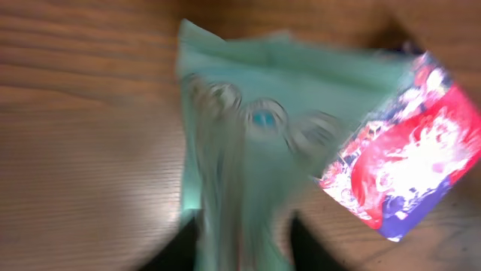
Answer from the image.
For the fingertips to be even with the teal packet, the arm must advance 4.6 inches.
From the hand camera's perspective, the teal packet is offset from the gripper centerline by 0.7 inches up.
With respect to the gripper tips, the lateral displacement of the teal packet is 1.2 inches to the right.
